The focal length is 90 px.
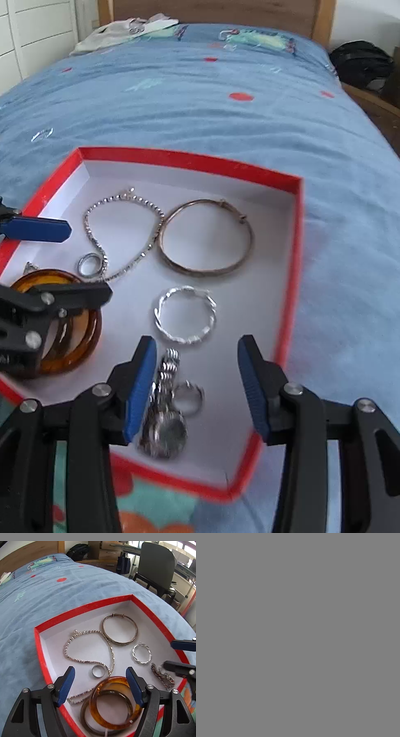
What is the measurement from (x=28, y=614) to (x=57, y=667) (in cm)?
17.4

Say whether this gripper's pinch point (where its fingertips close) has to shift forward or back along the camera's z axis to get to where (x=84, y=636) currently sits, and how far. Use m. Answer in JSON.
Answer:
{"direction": "forward", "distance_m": 0.031}

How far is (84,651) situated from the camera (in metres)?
0.14

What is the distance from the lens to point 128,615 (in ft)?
0.62

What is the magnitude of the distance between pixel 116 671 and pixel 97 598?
177 millimetres

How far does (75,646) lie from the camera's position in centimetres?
14.8

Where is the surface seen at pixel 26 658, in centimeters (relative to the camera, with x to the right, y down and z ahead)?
(-12.5, 3.1, 12.4)

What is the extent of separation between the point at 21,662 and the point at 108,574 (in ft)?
1.49

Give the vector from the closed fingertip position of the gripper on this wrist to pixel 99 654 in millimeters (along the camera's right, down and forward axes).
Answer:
(0, -18, 16)

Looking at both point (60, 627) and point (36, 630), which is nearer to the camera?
point (36, 630)

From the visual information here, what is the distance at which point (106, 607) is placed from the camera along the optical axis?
0.572 ft

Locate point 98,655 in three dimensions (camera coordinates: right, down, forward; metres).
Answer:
(0.001, 0.026, 0.143)

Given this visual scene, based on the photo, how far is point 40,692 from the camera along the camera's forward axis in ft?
0.21

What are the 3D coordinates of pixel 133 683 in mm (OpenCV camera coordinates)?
(37, 45, 82)

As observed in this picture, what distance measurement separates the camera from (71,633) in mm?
160

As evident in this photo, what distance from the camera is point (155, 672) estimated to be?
0.13m

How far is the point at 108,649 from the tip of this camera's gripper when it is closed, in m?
0.04

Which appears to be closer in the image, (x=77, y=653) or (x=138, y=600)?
(x=77, y=653)

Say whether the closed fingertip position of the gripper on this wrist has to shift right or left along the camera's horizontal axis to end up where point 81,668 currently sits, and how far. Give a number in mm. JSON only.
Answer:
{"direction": "left", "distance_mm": 27}

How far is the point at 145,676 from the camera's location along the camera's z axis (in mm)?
128

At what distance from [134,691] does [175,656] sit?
0.419 ft

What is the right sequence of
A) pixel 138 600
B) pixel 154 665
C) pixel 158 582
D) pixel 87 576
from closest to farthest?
pixel 154 665 → pixel 138 600 → pixel 87 576 → pixel 158 582

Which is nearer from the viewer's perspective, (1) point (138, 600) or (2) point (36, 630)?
(2) point (36, 630)

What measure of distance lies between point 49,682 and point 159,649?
0.19 m

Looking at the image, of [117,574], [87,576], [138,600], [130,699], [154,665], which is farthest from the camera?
[117,574]

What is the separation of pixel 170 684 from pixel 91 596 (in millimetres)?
264

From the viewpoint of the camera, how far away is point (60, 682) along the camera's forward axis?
0.08 m
